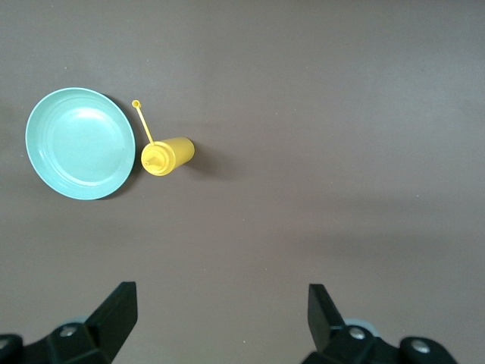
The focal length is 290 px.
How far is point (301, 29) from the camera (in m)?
0.49
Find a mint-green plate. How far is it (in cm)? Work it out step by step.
Location: (79, 145)
Opposite edges: (39, 101), (121, 184)
Size in the image = √((121 − 39)² + (184 − 101)²) = 117 px
Physical size ≈ 19.9 cm
Distance from the camera = focal length × physical size ÷ size in the image = 290 × 19.9 ÷ 117 = 49.3 cm
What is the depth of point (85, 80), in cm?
51.7
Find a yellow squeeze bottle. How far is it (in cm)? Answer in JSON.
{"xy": [168, 155], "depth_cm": 39.8}
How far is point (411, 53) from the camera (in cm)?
48.8
